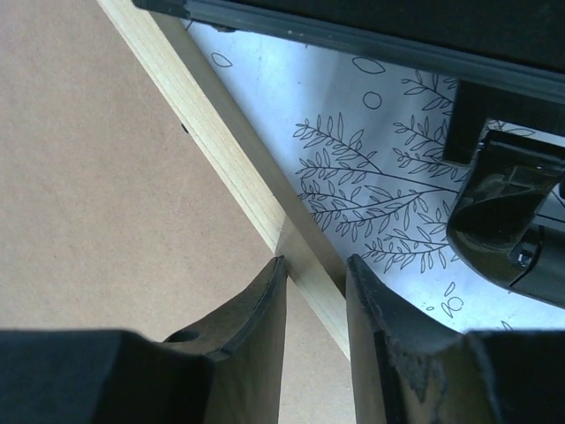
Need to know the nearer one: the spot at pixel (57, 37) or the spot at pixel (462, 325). spot at pixel (462, 325)
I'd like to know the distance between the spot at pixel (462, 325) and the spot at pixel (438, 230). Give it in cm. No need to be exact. 4
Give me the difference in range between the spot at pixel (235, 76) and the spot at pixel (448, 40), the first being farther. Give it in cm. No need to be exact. 8
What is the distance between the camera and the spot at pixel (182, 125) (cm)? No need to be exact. 15
